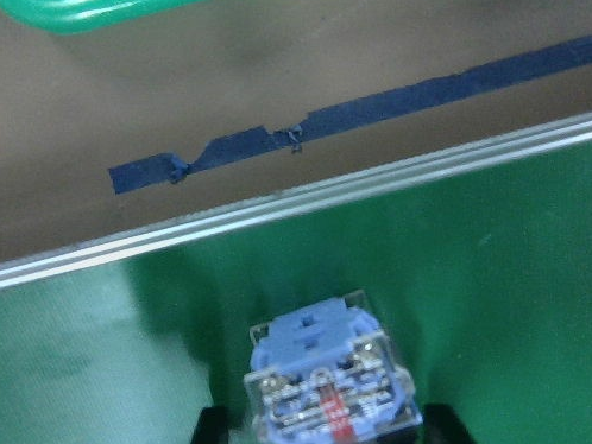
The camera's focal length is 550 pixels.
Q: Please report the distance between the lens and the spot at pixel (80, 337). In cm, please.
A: 14 cm
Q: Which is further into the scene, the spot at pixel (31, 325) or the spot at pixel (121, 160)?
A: The spot at pixel (121, 160)
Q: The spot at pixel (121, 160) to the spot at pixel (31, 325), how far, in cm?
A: 8 cm
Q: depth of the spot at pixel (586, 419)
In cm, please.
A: 16 cm
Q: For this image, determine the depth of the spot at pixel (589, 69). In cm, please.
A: 20 cm
